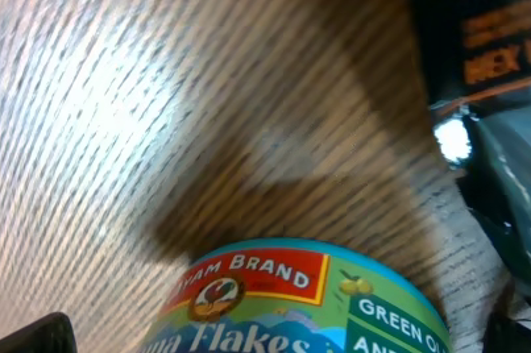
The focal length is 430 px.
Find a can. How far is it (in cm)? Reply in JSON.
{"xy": [297, 331], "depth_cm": 7.3}
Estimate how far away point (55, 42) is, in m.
0.081
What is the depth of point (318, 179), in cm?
8.5
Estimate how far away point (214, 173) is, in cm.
9.0
